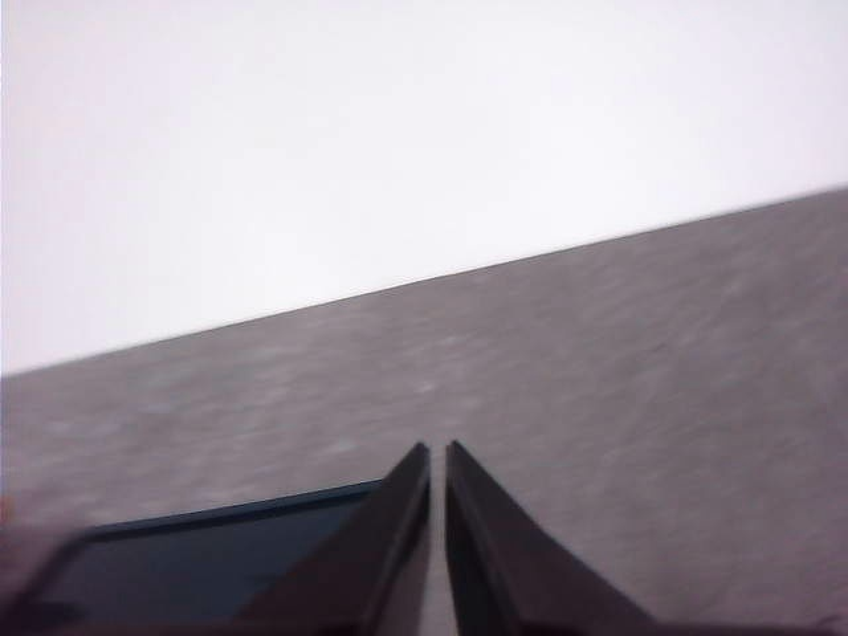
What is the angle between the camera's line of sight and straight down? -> 68°
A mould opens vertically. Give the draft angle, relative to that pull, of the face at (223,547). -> 88°
